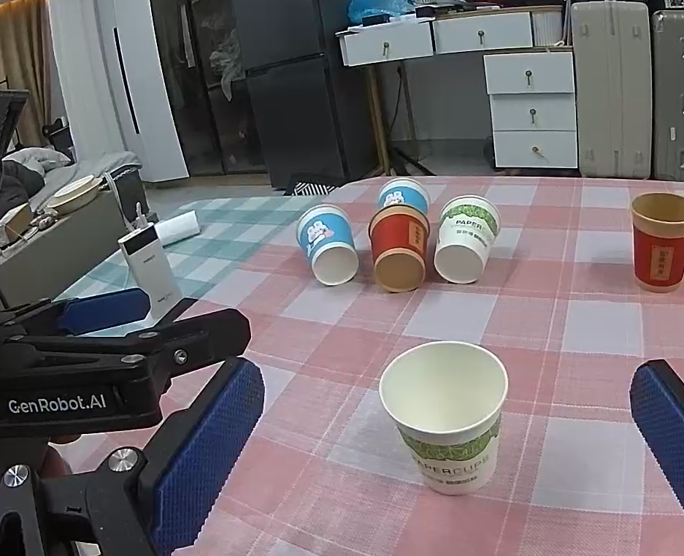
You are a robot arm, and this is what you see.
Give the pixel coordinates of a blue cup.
(328,244)

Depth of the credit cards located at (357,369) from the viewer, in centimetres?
I can't tell, because I don't see any credit cards.

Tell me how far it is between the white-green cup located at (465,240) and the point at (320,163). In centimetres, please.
It comes to 195.7 centimeters.

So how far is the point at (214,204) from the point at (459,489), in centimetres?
It's about 114.8 centimeters.

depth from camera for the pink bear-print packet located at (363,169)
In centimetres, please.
No pink bear-print packet in view, so I can't say.

